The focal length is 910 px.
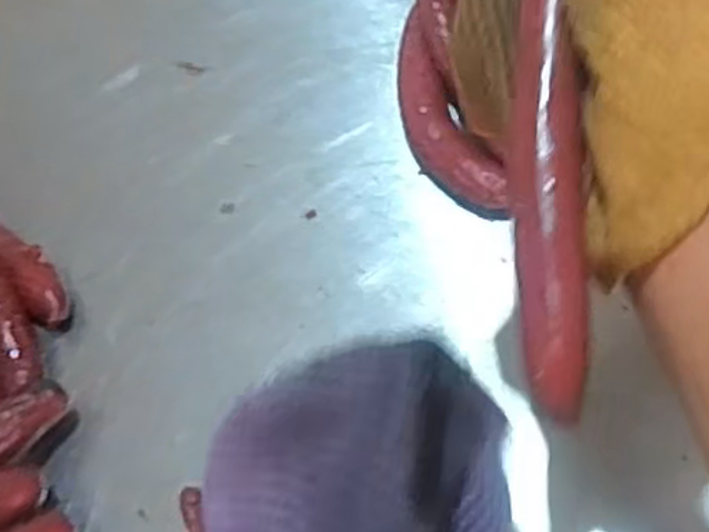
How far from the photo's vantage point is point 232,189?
34.49 inches

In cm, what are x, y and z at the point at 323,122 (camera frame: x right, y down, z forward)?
(-2.3, -13.7, 89.2)

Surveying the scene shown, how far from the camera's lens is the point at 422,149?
2.744 feet

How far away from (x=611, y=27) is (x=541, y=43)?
4.2cm

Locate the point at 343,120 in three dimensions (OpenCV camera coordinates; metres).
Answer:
(-0.005, -0.138, 0.889)

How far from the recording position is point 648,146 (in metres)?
0.38

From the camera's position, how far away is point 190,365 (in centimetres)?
81.7

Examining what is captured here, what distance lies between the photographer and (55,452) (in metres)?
0.80

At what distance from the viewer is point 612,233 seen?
1.298 feet

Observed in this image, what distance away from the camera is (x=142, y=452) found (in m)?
0.80

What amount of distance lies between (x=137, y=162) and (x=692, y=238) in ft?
2.06

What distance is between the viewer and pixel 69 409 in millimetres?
793

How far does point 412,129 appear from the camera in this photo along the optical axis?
0.84m

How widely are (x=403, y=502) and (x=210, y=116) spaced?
0.61 m

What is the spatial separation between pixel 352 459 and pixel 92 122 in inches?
24.94

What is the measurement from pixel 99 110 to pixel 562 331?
668 mm

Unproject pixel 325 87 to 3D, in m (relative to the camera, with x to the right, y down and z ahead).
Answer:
(-0.024, -0.174, 0.914)
